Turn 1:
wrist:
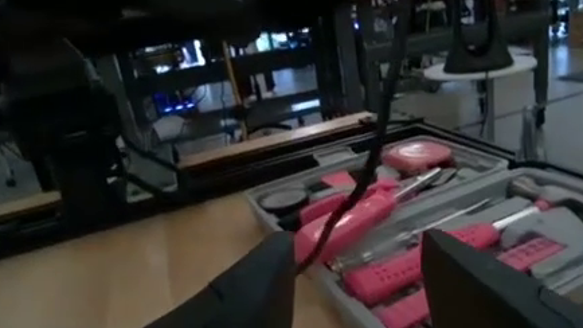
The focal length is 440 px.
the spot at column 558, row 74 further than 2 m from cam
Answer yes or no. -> yes
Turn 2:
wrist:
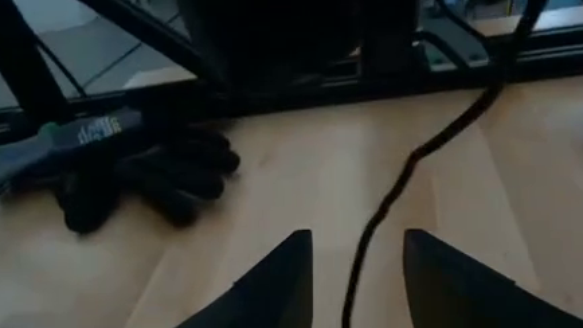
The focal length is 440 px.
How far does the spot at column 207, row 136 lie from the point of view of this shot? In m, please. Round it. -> approx. 0.37 m
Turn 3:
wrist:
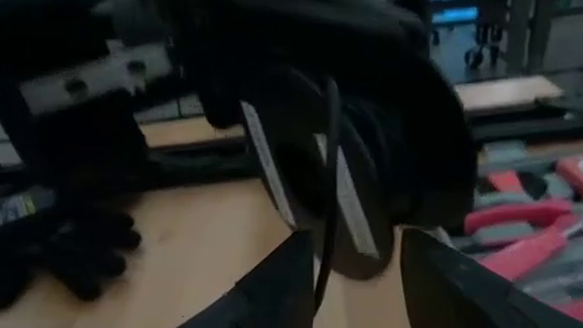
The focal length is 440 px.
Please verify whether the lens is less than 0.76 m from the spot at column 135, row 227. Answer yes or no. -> yes
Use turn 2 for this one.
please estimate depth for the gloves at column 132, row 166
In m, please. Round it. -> approx. 0.35 m
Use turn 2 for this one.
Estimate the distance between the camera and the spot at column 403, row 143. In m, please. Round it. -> approx. 0.33 m
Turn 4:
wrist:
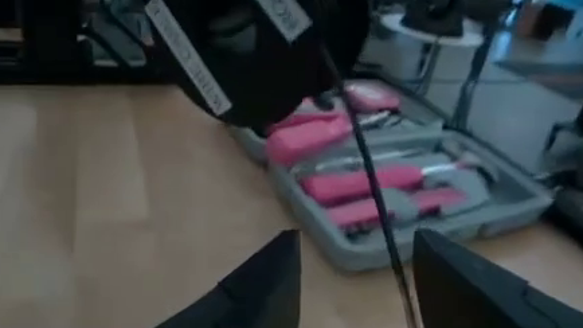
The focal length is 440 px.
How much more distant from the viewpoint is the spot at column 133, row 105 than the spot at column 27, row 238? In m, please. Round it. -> approx. 0.17 m
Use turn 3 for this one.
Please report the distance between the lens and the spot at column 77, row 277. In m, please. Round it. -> approx. 0.38 m
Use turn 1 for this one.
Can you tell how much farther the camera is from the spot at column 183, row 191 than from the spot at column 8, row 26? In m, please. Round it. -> approx. 0.26 m
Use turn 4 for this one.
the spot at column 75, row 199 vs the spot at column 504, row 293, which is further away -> the spot at column 75, row 199
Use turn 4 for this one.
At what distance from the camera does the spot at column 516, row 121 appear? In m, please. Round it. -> approx. 2.66 m
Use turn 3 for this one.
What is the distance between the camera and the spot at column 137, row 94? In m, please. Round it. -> approx. 0.16 m
